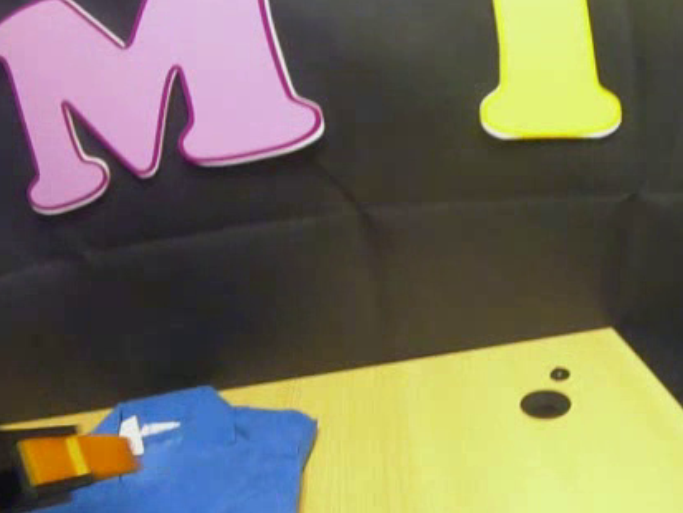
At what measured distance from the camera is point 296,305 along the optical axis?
63.4cm

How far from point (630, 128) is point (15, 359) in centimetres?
86.7

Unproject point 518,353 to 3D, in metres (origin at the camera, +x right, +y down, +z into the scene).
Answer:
(0.227, 0.135, 0.643)

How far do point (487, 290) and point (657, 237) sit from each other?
236 mm

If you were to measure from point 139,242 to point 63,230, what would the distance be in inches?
4.06

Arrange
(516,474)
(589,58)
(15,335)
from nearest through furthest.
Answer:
(516,474)
(589,58)
(15,335)

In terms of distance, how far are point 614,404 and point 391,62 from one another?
463 millimetres

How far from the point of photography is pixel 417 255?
605mm

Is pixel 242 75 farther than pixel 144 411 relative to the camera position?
No

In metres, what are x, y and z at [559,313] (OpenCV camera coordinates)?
(0.280, 0.074, 0.640)

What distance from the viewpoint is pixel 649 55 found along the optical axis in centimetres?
48.3

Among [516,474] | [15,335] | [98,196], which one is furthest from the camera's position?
[15,335]

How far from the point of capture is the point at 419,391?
0.594 meters

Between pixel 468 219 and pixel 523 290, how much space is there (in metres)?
0.130

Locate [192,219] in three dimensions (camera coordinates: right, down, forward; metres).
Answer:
(-0.165, -0.053, 0.582)

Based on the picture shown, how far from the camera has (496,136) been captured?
53.7cm

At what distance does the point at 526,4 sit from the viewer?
18.40 inches

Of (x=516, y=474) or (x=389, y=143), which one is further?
(x=389, y=143)

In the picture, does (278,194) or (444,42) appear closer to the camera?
(444,42)

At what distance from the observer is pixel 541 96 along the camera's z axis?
513 millimetres

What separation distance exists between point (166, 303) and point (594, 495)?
0.531 meters

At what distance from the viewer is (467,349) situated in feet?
2.187

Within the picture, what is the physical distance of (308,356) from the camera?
0.667m
